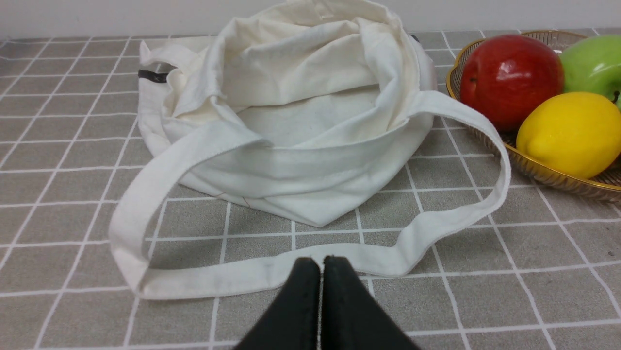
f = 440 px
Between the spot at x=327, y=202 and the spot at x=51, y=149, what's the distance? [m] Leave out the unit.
0.249
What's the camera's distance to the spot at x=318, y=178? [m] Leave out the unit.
0.291
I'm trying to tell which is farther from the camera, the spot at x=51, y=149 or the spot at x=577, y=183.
spot at x=51, y=149
